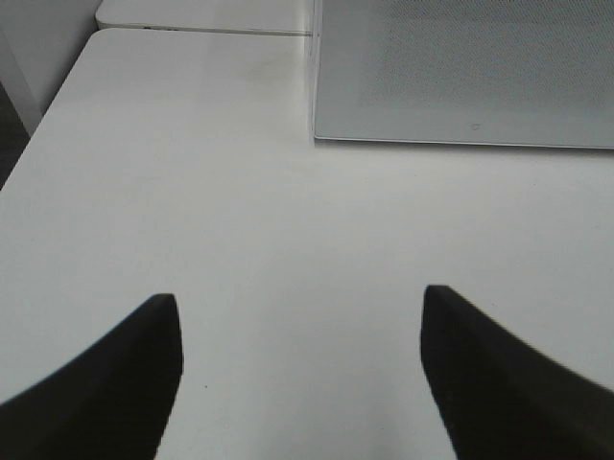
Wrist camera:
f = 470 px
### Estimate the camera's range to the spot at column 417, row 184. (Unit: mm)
509 millimetres.

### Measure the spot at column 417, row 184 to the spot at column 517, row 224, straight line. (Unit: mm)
106 millimetres.

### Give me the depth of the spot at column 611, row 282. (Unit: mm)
431 millimetres.

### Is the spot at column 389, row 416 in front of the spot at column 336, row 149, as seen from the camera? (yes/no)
Yes.

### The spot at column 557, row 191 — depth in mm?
507 millimetres.

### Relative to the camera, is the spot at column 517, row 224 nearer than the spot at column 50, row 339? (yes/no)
No.

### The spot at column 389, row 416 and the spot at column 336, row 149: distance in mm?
296 millimetres.

